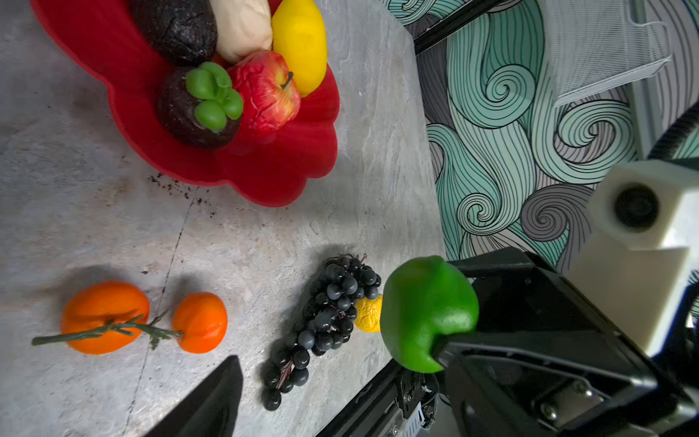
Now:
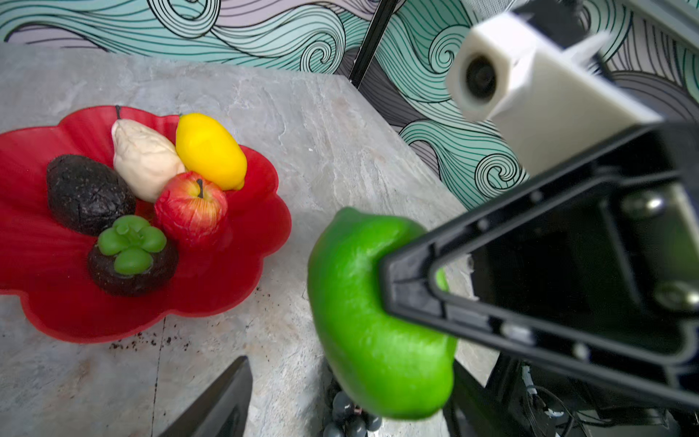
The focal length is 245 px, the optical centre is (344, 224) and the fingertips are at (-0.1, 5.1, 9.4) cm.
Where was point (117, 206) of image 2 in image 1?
[203, 44]
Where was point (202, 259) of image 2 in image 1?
[248, 143]
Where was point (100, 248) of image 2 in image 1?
[188, 84]
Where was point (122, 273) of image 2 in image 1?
[199, 121]
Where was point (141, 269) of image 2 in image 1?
[216, 128]
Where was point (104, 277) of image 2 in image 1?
[177, 113]
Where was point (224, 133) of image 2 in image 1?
[324, 38]
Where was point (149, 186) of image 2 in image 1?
[234, 43]
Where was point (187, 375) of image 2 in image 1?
[207, 239]
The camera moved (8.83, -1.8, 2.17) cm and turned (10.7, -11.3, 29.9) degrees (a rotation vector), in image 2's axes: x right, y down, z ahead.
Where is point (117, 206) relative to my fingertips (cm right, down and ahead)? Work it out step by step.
Match in image 1: (203, 44)
Lens distortion: small
Without the rotation = (203, 44) rotated by (-10.7, 11.3, -29.9) degrees = (222, 182)
Parallax in x = 222 - 117 = 105 px
Pixels from centre = 222 - 344 = -122 px
Depth = (focal length × move right - pixels from centre × move ahead) / parallax = (245 × 8.83 - (-122) × 2.17) / 105 = (2163.35 - (-264.74)) / 105 = 2428.09 / 105 = 23.1 cm
Right of the camera = (x - centre x) × depth / focal length = (117 - 344) × 23.1 / 245 = -21.4 cm
Down from the camera = (y - centre y) × depth / focal length = (206 - 224) × 23.1 / 245 = -1.7 cm
From the fingertips = (right, down, depth) - fingertips = (-21.4, -1.7, 23.1) - (-0.1, 5.1, 9.4) = (-21.3, -6.8, 13.7) cm
Between the fingers? no
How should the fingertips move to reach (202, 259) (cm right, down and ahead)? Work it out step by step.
Match in image 1: (248, 143)
Lens distortion: small
Without the rotation = (248, 143) rotated by (-10.7, 11.3, -29.9) degrees = (287, 234)
Parallax in x = 287 - 202 = 85 px
Pixels from centre = 287 - 344 = -57 px
Depth = (focal length × move right - pixels from centre × move ahead) / parallax = (245 × 8.83 - (-57) × 2.17) / 85 = (2163.35 - (-123.69)) / 85 = 2287.04 / 85 = 26.9 cm
Right of the camera ≈ -15.5 cm
Down from the camera ≈ 3.5 cm
From the fingertips = (right, down, depth) - fingertips = (-15.5, 3.5, 26.9) - (-0.1, 5.1, 9.4) = (-15.4, -1.6, 17.5) cm
Between the fingers? no
